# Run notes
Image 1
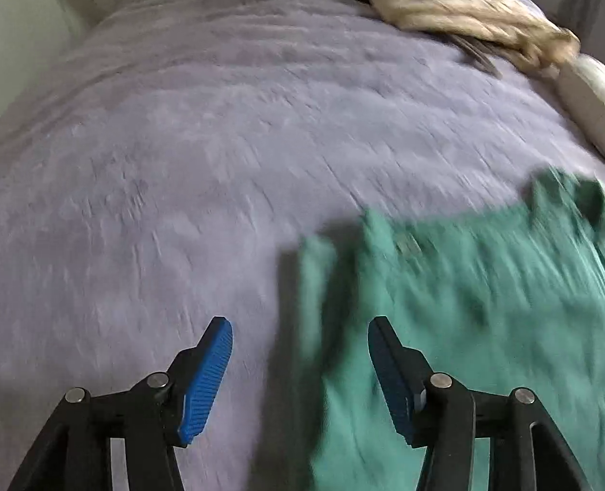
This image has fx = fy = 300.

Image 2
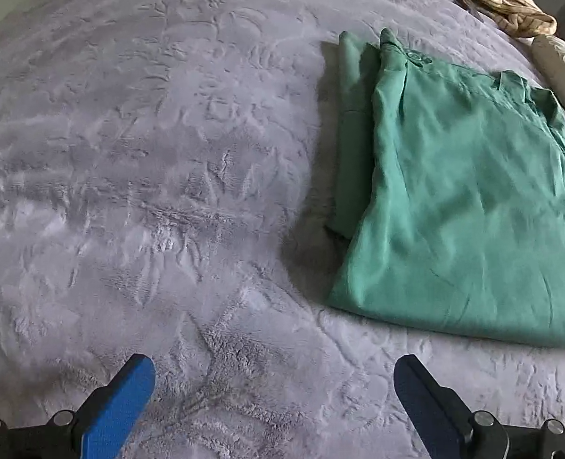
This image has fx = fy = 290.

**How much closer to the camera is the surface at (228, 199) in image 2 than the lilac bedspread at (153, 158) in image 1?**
2.2 in

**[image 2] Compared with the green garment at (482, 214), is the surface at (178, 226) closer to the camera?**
yes

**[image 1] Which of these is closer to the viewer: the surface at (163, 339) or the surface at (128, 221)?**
the surface at (163, 339)

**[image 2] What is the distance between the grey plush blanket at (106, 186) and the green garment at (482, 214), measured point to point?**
10.8 in

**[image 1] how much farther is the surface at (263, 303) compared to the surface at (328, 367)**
1.1 in

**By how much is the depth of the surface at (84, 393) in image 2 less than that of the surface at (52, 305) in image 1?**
2.2 in

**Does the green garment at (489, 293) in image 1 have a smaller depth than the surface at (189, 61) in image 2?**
yes

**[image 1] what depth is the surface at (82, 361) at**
6.0 in

